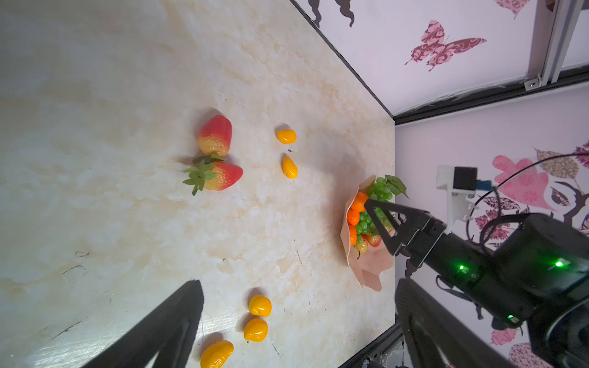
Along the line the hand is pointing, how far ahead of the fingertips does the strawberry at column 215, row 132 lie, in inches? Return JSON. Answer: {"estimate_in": 7.5}
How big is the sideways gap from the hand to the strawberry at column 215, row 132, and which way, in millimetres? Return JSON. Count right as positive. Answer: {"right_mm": -100}
